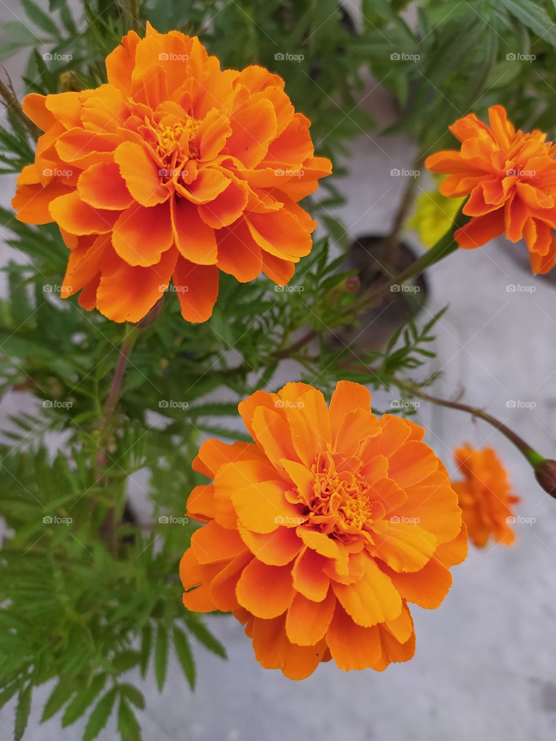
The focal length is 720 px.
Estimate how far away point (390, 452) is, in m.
0.143
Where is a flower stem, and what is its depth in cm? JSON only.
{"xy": [110, 408], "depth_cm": 18.2}
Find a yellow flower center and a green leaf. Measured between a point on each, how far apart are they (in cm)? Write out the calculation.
Yellow flower center: at (339, 497), depth ≈ 13.8 cm
Green leaf: at (185, 656), depth ≈ 20.3 cm
Offset in the image plane ≈ 6.7 cm
Depth offset = 20.3 - 13.8 = 6.5 cm
Straight-line distance = √(offset in the image plane² + depth offset²) = √(6.7² + 6.5²) = 9.3 cm
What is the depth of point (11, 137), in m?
0.168
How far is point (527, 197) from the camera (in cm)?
15.2
